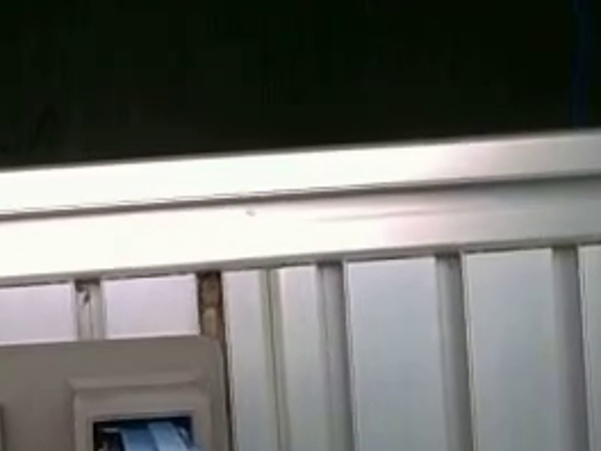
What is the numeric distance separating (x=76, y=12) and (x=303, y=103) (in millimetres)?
306

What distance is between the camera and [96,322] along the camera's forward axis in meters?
0.287

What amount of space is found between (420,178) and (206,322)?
0.085 meters

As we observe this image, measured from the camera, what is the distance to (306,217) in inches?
11.94

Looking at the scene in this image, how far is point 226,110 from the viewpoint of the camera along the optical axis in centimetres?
113.8

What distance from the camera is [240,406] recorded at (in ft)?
0.969

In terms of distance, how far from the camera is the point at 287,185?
30.1cm

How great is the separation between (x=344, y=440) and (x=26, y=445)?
0.105 meters

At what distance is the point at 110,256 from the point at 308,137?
34.71 inches

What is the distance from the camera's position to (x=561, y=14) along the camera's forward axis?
4.057 ft

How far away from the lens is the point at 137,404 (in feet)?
0.830

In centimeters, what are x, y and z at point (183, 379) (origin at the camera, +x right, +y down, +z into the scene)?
(-3.7, 4.8, 28.0)

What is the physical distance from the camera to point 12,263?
0.925 feet

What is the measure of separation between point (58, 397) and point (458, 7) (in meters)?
1.024

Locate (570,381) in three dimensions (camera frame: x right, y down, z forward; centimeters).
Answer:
(8.9, 5.3, 31.9)

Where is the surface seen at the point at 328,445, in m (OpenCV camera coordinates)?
(0.009, 0.073, 0.301)

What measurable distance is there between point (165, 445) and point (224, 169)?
107mm

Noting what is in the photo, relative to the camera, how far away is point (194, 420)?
257 millimetres
